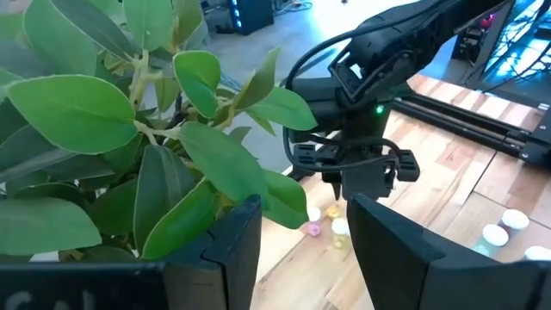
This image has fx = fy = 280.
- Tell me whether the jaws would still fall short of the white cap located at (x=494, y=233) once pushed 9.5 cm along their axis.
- yes
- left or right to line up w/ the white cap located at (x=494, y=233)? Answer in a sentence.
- Horizontally, the white cap located at (x=494, y=233) is offset from the gripper to the right.
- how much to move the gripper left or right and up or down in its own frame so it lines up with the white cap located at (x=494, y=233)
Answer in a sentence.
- The alignment correction needed for the white cap located at (x=494, y=233) in the tool frame is 26.9 cm to the right and 15.9 cm down.
